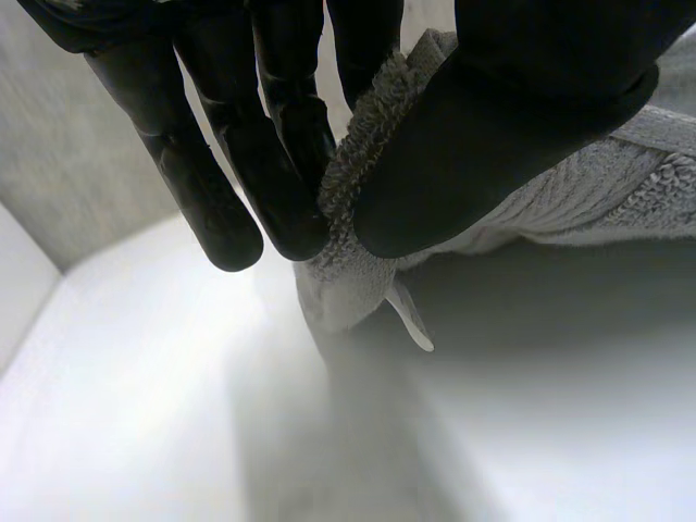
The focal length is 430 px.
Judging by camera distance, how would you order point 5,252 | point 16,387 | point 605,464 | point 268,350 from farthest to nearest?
point 5,252, point 16,387, point 268,350, point 605,464

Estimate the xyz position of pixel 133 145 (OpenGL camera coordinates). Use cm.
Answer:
(-31.6, 17.5, -62.1)

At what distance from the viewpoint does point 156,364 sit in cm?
34.2

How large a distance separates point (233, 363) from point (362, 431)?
0.12 metres

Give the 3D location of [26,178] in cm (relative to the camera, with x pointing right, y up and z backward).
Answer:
(-45.3, 12.1, -59.4)

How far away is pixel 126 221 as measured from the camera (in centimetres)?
65.9

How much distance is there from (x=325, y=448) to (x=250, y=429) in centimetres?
5.4

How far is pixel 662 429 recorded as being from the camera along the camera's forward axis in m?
0.18

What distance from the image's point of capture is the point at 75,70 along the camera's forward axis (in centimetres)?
56.3

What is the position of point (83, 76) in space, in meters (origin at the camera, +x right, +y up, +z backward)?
(-0.358, 0.253, -0.569)

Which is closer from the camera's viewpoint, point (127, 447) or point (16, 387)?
point (127, 447)

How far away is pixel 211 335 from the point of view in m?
0.35

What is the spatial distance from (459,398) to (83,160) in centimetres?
62.6

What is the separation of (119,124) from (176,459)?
1.719 ft

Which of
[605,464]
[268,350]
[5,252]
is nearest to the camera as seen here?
[605,464]

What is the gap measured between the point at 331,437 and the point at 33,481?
212mm

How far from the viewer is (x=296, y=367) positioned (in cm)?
27.7

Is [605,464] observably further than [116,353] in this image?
No

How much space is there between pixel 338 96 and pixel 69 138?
0.40m

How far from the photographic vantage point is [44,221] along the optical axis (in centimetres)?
62.2

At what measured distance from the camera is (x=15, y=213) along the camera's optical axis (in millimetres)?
605

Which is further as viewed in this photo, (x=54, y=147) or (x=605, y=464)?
(x=54, y=147)

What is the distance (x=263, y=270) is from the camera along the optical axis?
404 millimetres
